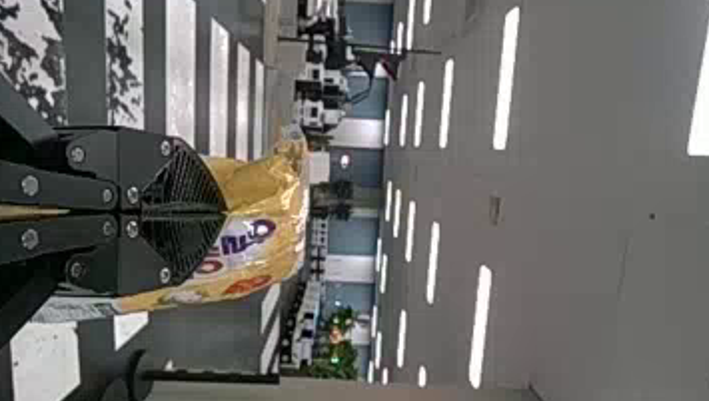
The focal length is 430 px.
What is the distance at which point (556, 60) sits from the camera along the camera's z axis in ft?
10.269

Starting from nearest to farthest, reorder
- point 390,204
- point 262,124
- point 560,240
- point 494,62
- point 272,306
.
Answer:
point 560,240, point 494,62, point 262,124, point 272,306, point 390,204

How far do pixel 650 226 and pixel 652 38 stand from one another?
934mm

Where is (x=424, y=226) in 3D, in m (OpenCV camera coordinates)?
(1.203, 0.452, 7.467)

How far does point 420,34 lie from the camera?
8.997 meters

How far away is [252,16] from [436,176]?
3.465m

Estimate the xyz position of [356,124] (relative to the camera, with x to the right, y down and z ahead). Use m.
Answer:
(0.067, -2.525, 14.539)

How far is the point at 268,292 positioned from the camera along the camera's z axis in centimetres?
758.6

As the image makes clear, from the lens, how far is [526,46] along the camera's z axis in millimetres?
3681

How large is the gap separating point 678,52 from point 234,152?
12.915 ft

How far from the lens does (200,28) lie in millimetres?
3502

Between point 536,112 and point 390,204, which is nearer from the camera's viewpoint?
point 536,112

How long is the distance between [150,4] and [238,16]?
83.51 inches

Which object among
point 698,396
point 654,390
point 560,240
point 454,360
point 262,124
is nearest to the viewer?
point 698,396

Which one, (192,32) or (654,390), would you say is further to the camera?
(192,32)

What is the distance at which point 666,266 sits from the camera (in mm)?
1936

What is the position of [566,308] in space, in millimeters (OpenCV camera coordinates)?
(1353, 692, 2742)

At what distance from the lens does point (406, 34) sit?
1079.0cm

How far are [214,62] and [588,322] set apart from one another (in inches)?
140.51

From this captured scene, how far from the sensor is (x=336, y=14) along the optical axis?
8.932 meters

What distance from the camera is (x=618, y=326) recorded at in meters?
2.228

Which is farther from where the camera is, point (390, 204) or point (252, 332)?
point (390, 204)

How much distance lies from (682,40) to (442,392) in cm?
249.0
